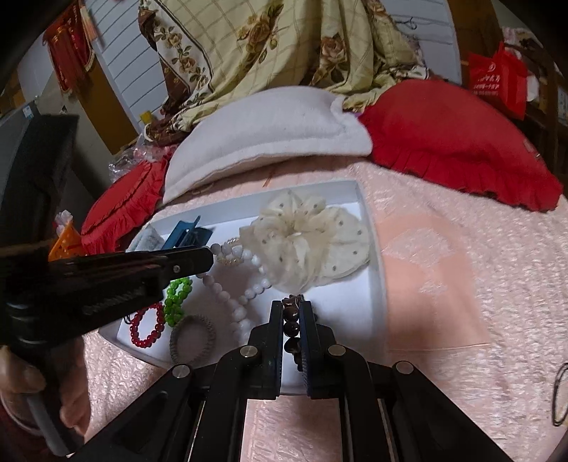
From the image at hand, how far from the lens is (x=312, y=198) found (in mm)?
227

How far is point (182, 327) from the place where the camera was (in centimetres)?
20.7

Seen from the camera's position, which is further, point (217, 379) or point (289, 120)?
point (289, 120)

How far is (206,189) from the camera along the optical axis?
1.277ft

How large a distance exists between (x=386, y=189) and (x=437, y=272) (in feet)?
0.391

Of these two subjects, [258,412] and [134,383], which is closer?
[258,412]

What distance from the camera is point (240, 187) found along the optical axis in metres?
0.351

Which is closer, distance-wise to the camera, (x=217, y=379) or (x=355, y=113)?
(x=217, y=379)

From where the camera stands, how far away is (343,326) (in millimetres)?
165

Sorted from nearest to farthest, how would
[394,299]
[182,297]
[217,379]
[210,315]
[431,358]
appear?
1. [217,379]
2. [431,358]
3. [394,299]
4. [210,315]
5. [182,297]

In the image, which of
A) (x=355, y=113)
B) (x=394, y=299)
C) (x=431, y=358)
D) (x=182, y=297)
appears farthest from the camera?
(x=355, y=113)

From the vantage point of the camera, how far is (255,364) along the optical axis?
0.074 metres

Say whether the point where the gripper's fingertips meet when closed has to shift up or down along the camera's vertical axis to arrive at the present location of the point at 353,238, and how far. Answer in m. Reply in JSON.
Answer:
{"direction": "up", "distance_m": 0.049}

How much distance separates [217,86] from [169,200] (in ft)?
2.099

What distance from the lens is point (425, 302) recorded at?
14.9 centimetres

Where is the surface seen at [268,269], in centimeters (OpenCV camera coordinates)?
(-1.4, 1.5, 18.6)

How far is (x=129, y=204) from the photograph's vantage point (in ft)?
1.142

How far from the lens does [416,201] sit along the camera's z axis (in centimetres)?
21.1

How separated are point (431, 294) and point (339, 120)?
0.256 meters

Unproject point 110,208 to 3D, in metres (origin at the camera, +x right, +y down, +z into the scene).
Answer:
(-0.372, -0.094, 0.348)

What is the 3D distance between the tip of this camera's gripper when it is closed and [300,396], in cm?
7.3

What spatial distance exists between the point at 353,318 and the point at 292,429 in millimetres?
102

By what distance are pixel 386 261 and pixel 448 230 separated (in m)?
0.081

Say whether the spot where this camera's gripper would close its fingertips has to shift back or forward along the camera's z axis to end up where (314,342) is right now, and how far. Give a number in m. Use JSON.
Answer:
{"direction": "back", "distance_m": 0.045}

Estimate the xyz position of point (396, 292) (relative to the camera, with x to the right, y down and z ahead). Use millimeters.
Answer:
(92, 33, 164)

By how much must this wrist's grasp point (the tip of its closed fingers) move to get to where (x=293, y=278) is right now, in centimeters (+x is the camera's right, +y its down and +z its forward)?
(0.5, -1.5, 5.2)

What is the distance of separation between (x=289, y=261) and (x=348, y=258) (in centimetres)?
5.0
